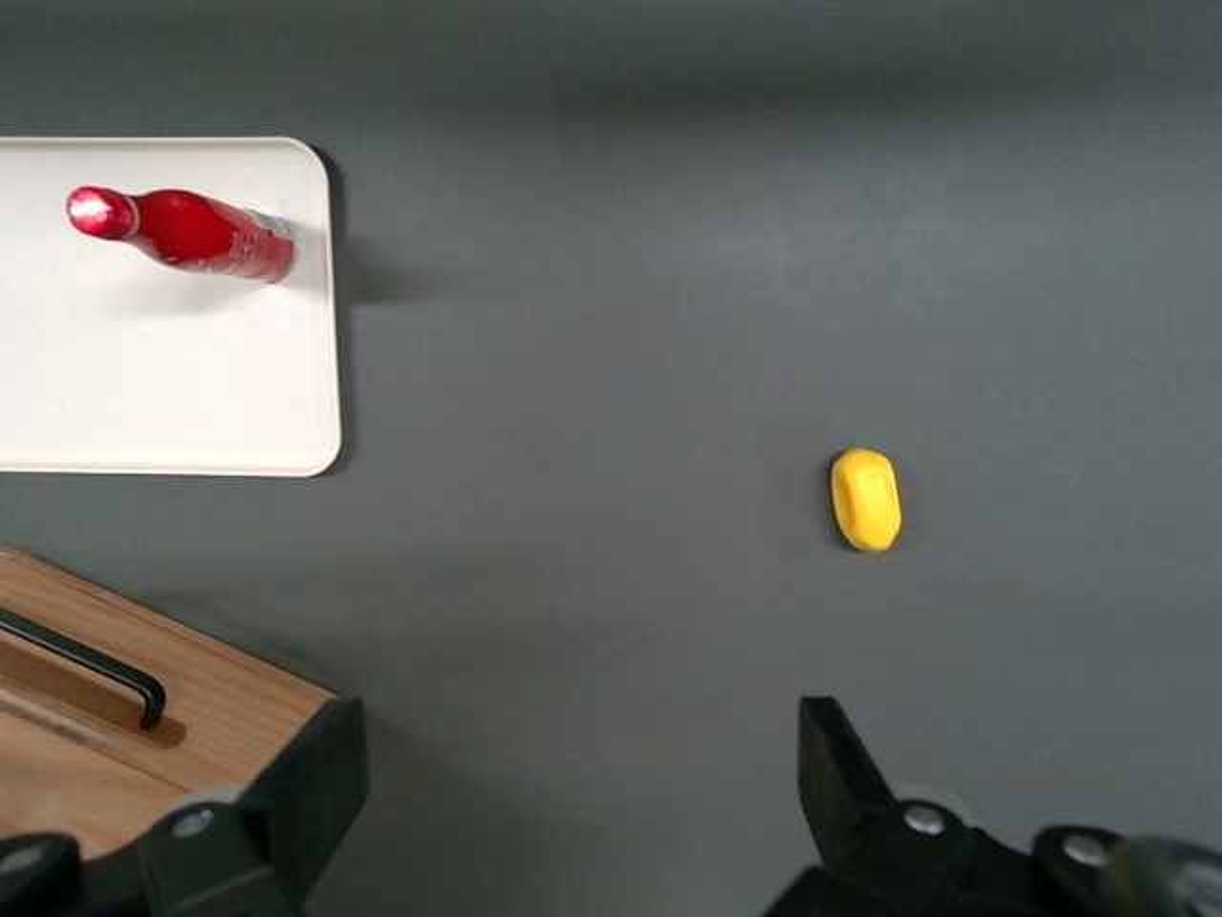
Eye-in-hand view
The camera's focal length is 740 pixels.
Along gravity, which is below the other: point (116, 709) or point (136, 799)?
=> point (116, 709)
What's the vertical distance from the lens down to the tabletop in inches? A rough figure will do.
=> approximately 23 inches
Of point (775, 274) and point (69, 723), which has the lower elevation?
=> point (775, 274)
